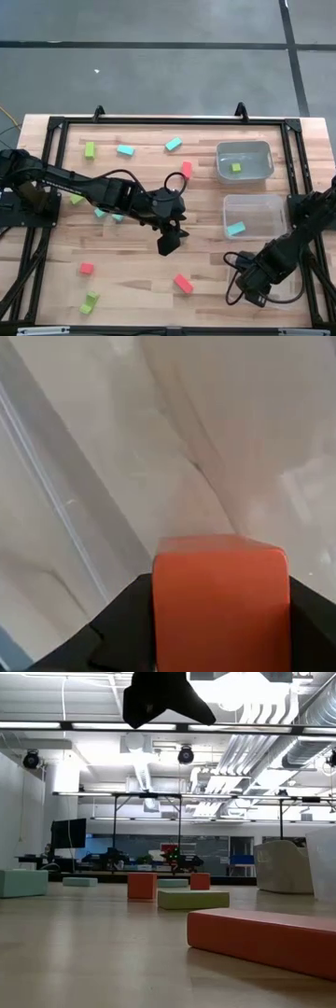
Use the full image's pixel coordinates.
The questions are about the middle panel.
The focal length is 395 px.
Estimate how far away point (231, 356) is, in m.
0.121
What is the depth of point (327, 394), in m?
0.123
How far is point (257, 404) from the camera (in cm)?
12.7
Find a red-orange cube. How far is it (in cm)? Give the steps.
Pixel: (221, 614)
Edges: (153, 614), (288, 607)
Span in pixels = √((288 − 153)² + (614 − 607)²) = 135 px
Physical span ≈ 2.9 cm
Depth = focal length × physical span / span in pixels = 395 × 2.9 / 135 = 8.5 cm
